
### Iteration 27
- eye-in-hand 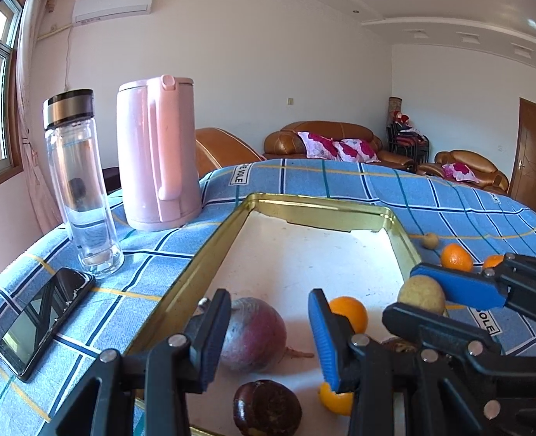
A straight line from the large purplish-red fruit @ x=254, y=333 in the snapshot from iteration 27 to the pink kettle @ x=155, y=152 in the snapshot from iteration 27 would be 24.1 cm long.
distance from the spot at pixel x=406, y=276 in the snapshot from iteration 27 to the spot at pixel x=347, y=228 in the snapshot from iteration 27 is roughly 11.9 cm

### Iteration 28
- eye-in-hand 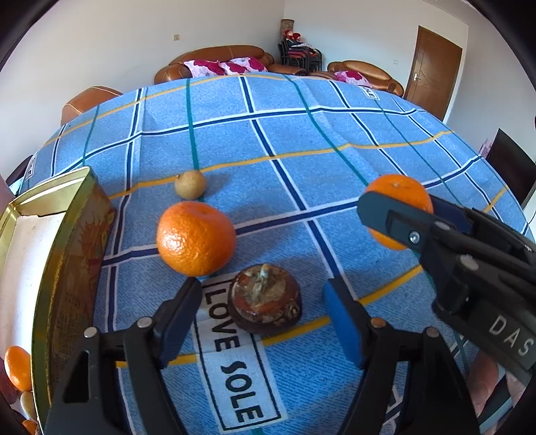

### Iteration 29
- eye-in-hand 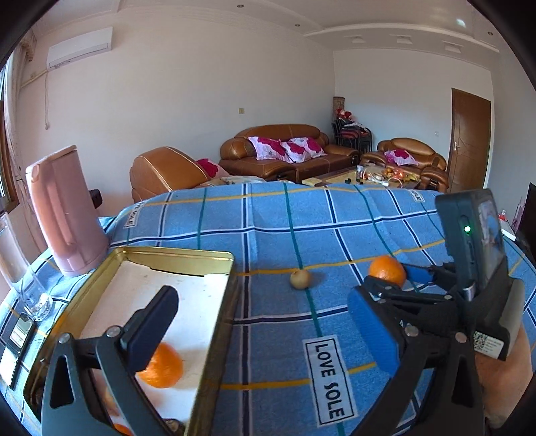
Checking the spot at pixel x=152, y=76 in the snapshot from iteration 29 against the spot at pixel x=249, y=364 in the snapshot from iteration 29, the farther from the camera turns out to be the spot at pixel x=152, y=76 in the snapshot from iteration 29.

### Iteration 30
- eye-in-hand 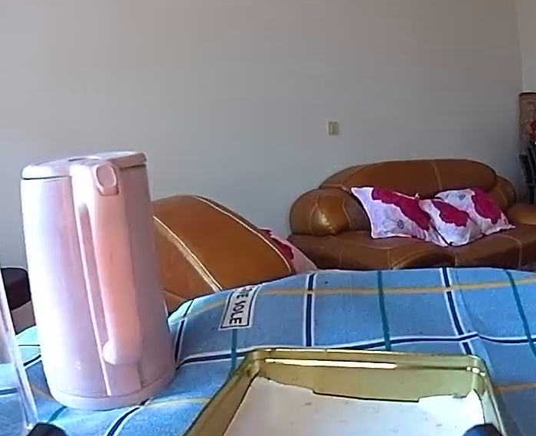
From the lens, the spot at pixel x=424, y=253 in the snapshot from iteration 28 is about 6.2 cm away.
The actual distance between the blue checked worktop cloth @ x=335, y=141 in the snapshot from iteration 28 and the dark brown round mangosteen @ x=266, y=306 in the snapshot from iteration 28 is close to 21.3 cm.
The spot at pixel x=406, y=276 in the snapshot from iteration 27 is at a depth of 20.9 cm.
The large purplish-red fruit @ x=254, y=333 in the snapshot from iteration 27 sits 12.2 cm from the camera.
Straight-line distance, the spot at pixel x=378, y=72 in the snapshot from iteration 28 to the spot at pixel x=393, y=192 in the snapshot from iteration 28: 382.4 cm.
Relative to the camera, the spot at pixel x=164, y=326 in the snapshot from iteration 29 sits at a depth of 8.9 cm.
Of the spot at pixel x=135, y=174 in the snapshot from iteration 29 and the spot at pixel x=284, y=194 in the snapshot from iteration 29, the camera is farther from the spot at pixel x=135, y=174 in the snapshot from iteration 29.
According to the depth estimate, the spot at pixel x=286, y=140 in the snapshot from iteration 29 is 277.4 cm from the camera.
